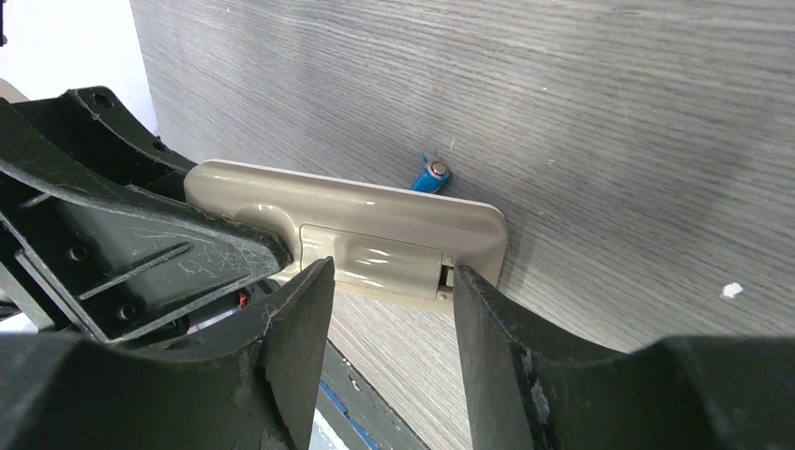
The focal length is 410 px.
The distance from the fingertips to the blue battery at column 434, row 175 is 45 millimeters.
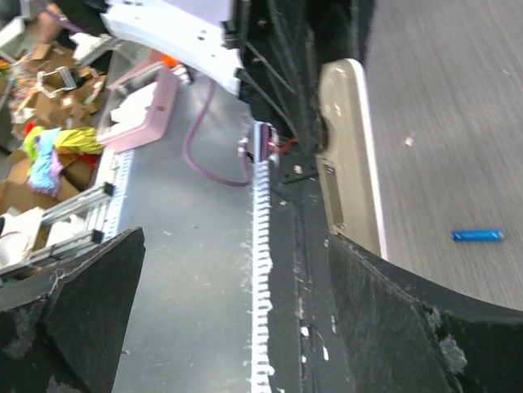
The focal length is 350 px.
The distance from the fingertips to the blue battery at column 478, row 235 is 312 millimeters.
